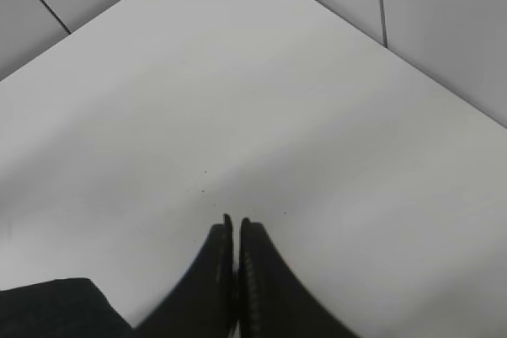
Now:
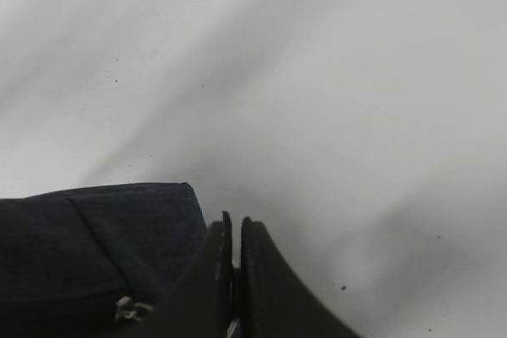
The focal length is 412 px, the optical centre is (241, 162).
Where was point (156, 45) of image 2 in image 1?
[244, 171]
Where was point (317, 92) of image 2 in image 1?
[393, 246]
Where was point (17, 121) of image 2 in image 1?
[106, 214]
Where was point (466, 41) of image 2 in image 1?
out of view
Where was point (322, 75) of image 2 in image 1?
[397, 232]
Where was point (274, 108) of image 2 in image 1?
[351, 252]
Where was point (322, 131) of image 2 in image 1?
[397, 284]
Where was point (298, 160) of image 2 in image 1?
[373, 307]
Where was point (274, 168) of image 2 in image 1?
[349, 309]
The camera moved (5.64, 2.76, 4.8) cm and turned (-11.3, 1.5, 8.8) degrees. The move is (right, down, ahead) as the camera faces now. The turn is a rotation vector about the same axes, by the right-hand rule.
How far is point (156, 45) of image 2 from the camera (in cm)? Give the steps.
Match in image 1: (244, 171)
Lens distortion: small
With the camera's turn undone = (244, 171) rotated by (11.3, -1.5, -8.8) degrees = (228, 90)
Disparity in x = 228 - 156 = 72 px
Pixels from centre = 228 - 241 = -13 px
Depth = (focal length * move right - pixels from centre * move ahead) / disparity = (412 * 5.64 - (-13) * 4.8) / 72 = (2323.68 - (-62.4)) / 72 = 2386.08 / 72 = 33.1 cm
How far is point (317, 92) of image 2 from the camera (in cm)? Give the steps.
Match in image 1: (393, 246)
Lens distortion: small
With the camera's turn undone = (393, 246) rotated by (11.3, -1.5, -8.8) degrees = (383, 141)
Disparity in x = 383 - 317 = 66 px
Pixels from centre = 383 - 241 = 142 px
Depth = (focal length * move right - pixels from centre * move ahead) / disparity = (412 * 5.64 - 142 * 4.8) / 66 = (2323.68 - 681.6) / 66 = 1642.08 / 66 = 24.9 cm
